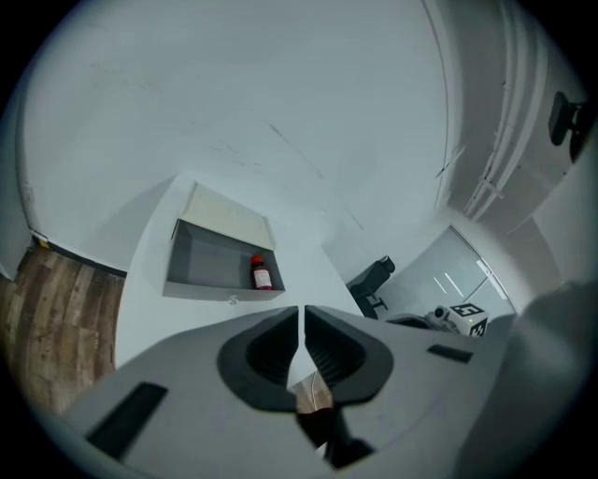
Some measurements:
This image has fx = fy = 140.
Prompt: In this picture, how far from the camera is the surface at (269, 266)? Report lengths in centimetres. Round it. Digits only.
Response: 30

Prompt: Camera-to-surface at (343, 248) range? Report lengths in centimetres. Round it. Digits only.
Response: 106

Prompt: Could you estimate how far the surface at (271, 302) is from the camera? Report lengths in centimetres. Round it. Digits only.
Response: 28

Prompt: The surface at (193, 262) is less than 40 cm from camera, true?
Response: Yep

